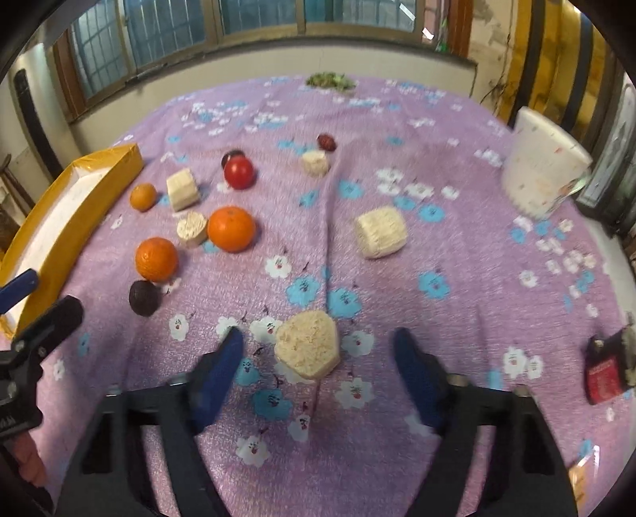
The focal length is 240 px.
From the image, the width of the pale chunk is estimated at 29 millimetres.
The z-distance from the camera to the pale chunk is 105 millimetres.
